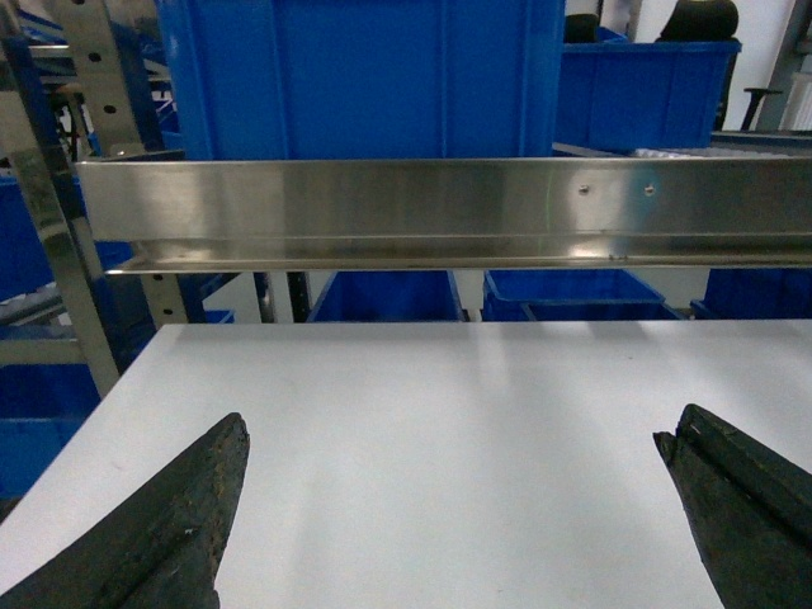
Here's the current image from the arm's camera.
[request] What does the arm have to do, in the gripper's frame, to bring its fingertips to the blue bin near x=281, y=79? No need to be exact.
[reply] 12 cm to the left, then 2 cm up, then 38 cm forward
